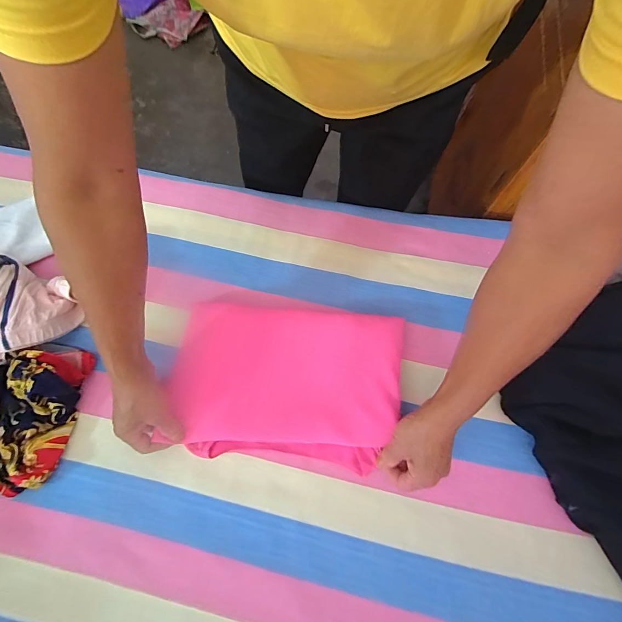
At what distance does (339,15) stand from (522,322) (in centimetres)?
25.9

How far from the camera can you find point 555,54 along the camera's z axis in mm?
453

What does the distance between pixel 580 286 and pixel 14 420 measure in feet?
1.954

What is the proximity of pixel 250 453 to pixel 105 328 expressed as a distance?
0.234 metres

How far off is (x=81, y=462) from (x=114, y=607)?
0.172 meters

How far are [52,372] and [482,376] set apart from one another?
1.578ft

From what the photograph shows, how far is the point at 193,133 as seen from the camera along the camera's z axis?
1206mm

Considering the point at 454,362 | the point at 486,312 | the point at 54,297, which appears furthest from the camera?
the point at 54,297

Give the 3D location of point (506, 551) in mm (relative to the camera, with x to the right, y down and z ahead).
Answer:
(230, 282, 412)

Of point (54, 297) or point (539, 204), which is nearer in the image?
point (539, 204)

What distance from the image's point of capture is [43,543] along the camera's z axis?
0.399 meters

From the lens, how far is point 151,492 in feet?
1.404

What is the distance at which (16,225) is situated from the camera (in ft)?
1.636

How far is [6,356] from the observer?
0.427m

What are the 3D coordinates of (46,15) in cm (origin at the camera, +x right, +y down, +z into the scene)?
(-14.0, -15.7, 17.0)

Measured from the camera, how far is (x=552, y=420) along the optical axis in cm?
41.4

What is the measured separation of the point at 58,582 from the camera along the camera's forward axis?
0.410 metres

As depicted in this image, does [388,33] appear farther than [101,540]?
No

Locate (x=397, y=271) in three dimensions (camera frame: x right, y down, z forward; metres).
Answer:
(0.137, -0.063, 0.537)

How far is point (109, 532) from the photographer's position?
16.75 inches

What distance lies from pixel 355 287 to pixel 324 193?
2.541ft

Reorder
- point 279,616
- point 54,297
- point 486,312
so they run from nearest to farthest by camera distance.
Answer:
point 486,312 < point 279,616 < point 54,297

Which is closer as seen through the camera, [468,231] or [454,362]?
[454,362]
